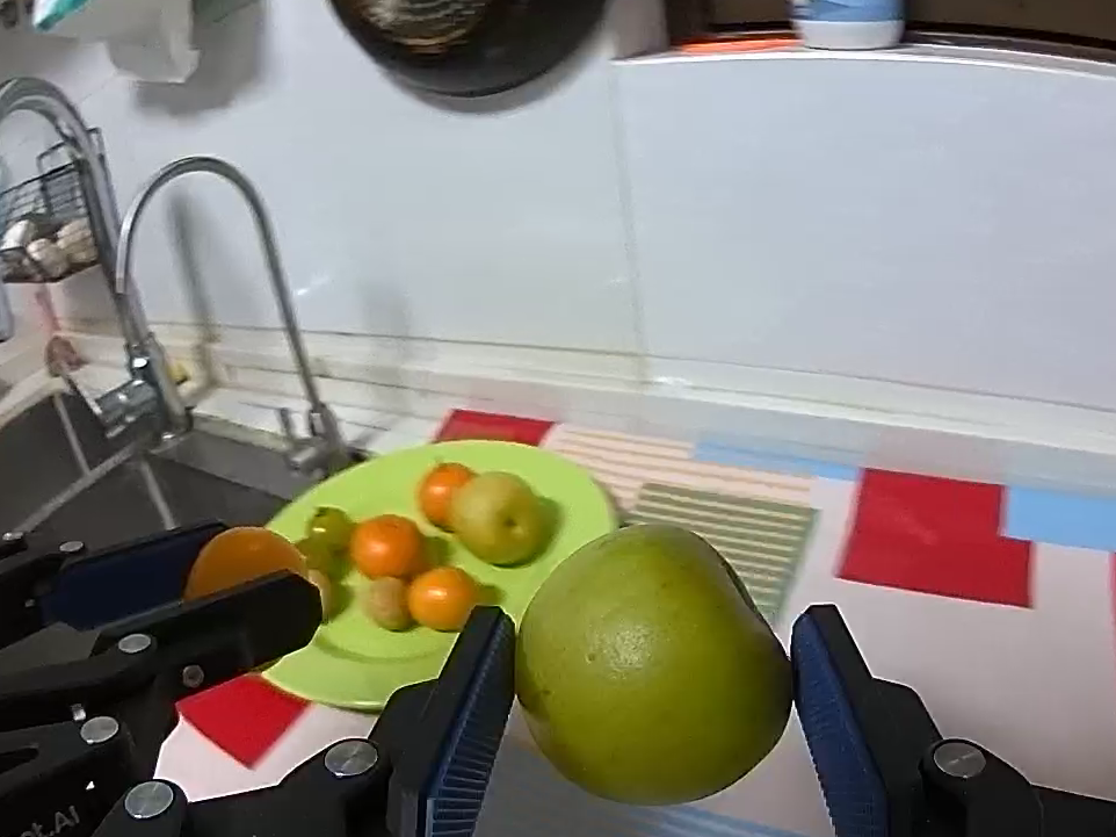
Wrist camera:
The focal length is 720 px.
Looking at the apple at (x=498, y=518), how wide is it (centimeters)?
5.1 cm
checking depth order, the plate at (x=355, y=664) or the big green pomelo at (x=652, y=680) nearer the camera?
the big green pomelo
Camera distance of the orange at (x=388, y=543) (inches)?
13.7 in
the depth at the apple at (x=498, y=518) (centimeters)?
35.7 cm
